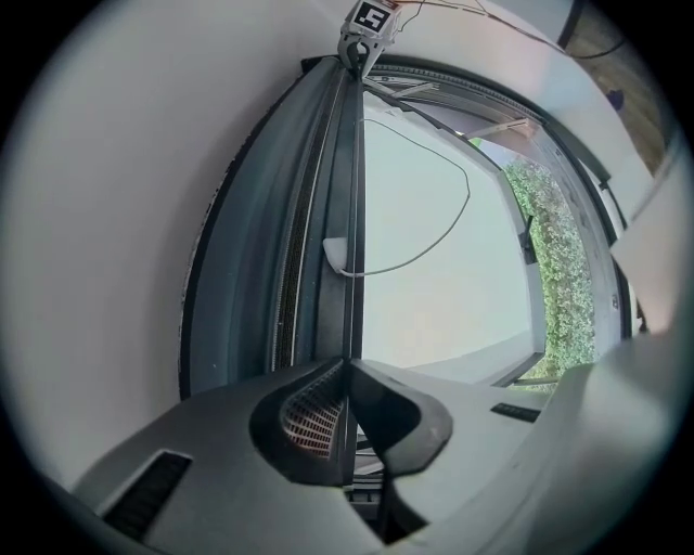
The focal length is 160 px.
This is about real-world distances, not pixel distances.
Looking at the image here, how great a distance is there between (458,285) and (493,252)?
0.829 feet

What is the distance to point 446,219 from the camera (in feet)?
1.059

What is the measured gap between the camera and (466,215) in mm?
358

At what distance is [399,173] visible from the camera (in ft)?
1.038

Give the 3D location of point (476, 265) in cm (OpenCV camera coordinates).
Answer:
(30.0, -2.7, 32.4)

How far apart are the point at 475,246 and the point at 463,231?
0.165 feet

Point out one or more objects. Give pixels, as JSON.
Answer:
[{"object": "pull bar", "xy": [335, 255]}]

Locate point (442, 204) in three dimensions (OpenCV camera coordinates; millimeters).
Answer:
(222, -169, 334)

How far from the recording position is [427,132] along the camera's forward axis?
1.374 ft

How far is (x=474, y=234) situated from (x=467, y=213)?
0.212 feet

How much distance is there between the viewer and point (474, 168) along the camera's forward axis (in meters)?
0.463

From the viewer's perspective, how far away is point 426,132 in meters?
0.419

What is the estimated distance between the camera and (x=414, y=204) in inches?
11.91

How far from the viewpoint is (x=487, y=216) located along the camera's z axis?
39.7 centimetres

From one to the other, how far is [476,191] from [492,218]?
10.2 centimetres
